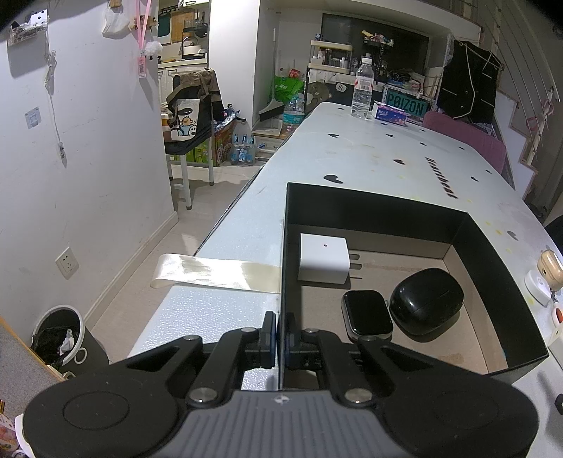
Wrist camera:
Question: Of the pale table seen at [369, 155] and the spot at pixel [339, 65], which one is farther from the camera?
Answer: I'd go with the spot at pixel [339, 65].

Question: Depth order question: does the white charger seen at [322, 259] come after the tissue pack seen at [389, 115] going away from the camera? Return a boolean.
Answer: False

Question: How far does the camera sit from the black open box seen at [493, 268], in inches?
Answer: I'd estimate 7.1 in.

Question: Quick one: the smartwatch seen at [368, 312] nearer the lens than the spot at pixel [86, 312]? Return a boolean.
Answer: True

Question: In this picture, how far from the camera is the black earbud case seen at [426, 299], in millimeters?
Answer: 182 mm or so.

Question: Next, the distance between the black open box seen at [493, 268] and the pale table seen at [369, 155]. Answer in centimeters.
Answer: roughly 38.5 cm

